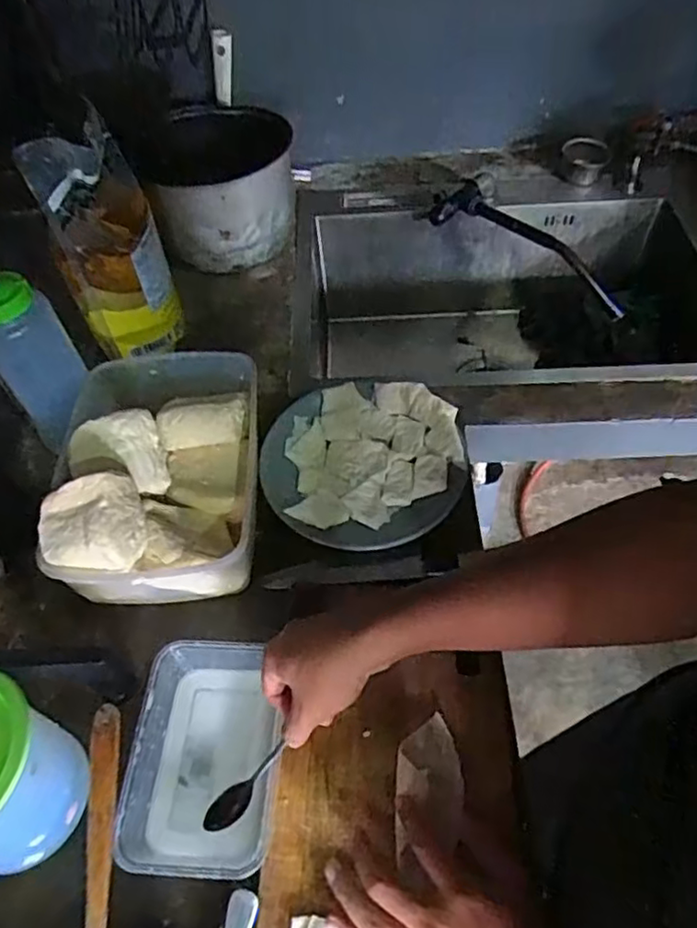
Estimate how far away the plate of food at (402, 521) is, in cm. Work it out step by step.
Edges: (268, 430), (438, 525)
Real size: about 21.2 cm
Size in pixels = sqrt((438 - 268)^2 + (525 - 430)^2) = 195 px
Focal length: about 630 px
Distance from the camera = focal length * real size / size in pixels = 630 * 21.2 / 195 = 68.5 cm
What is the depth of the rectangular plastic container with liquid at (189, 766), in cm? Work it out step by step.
Edges: (213, 641), (186, 878)
Real size: about 19.6 cm
Size in pixels = sqrt((213 - 186)^2 + (878 - 641)^2) = 239 px
Distance from the camera = focal length * real size / size in pixels = 630 * 19.6 / 239 = 51.7 cm
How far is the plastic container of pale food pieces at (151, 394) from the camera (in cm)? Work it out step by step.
Edges: (149, 354), (149, 604)
Real size: about 25.3 cm
Size in pixels = 604 - 354 = 250 px
Distance from the camera = focal length * real size / size in pixels = 630 * 25.3 / 250 = 63.8 cm
